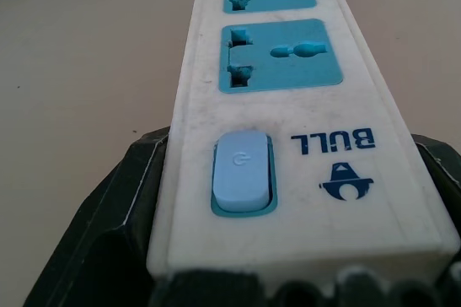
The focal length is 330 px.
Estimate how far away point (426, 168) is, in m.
0.068
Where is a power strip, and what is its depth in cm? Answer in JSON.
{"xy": [286, 115], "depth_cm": 8.0}
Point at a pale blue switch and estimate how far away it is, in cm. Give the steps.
Location: (241, 155)
Opposite edges: (241, 131), (241, 212)
Span in pixels = 212 − 131 = 81 px
True span ≈ 1.7 cm
Distance from the camera = focal length × true span ÷ span in pixels = 330 × 1.7 ÷ 81 = 6.9 cm
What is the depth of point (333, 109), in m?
0.080
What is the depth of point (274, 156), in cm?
7.2
